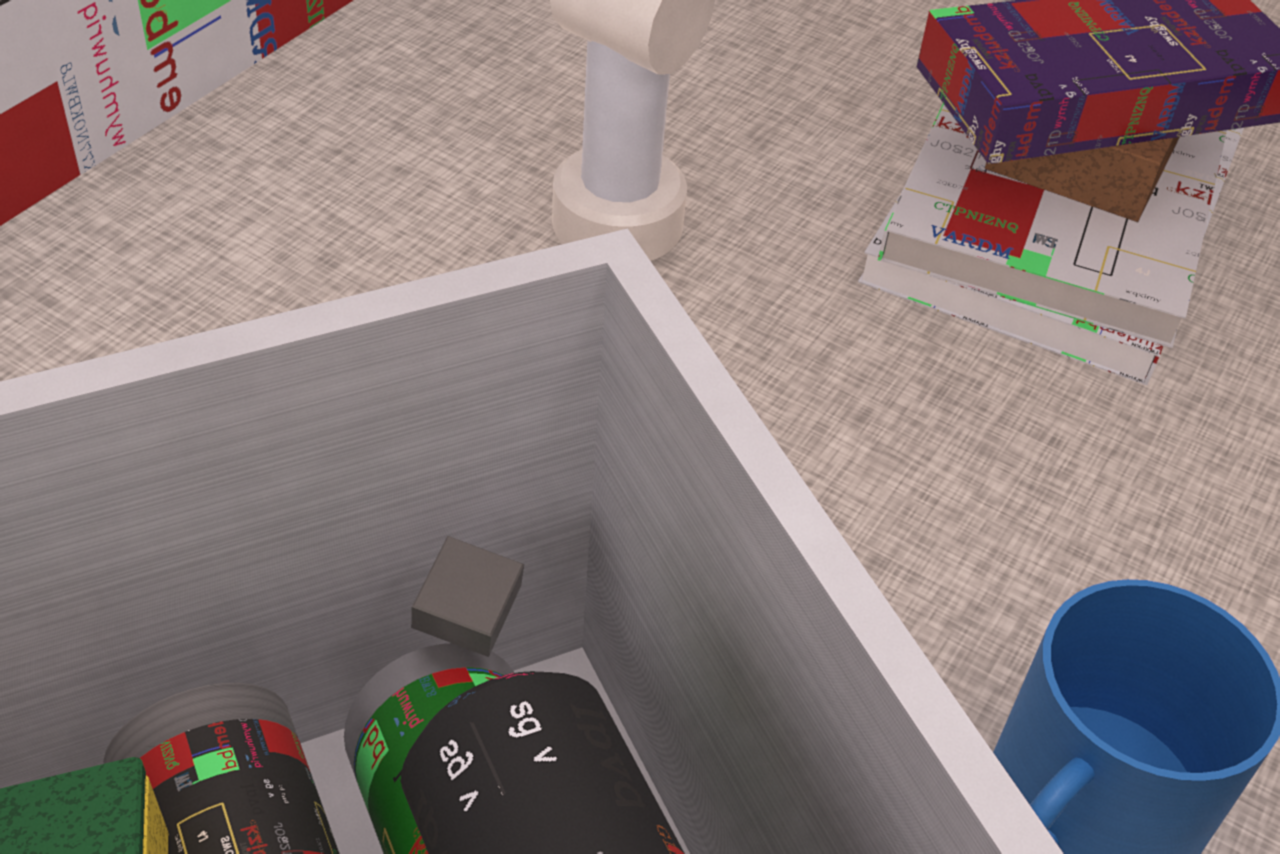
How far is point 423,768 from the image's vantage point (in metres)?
0.41

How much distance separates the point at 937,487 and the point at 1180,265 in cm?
19.0

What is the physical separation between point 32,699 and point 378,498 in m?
0.14

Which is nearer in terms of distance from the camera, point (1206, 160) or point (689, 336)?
point (689, 336)

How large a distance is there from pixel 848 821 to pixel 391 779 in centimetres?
14.9

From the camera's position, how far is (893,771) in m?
0.41

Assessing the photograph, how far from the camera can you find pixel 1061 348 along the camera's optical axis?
2.677 ft

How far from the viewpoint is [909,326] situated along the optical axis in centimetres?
82.4

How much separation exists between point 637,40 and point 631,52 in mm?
11

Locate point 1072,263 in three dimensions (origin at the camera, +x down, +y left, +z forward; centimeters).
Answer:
(-8.5, -22.6, 80.1)

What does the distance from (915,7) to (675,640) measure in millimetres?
647

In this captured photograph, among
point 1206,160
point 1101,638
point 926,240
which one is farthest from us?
point 1206,160

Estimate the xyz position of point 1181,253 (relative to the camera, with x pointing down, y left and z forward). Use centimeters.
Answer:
(-9.2, -28.7, 81.3)

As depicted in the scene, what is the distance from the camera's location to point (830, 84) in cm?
97.9

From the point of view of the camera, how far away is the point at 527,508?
1.897ft

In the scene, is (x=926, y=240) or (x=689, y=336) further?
(x=926, y=240)

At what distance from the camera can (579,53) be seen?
3.231ft

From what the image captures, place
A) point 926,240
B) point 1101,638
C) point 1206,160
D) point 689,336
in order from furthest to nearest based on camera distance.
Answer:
point 1206,160
point 926,240
point 1101,638
point 689,336

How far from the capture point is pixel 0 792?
443 millimetres

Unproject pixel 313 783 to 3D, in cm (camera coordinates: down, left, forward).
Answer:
(11.7, 10.7, 50.2)

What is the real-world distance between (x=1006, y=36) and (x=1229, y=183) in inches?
8.54

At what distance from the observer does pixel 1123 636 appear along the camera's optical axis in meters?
0.62
